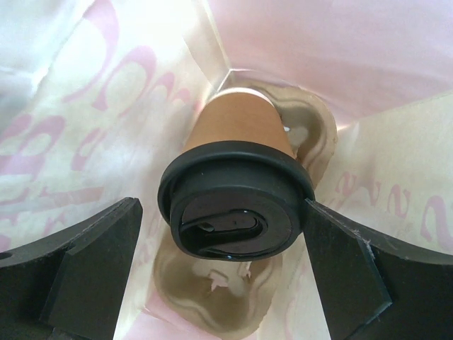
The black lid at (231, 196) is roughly 7.5 cm across.
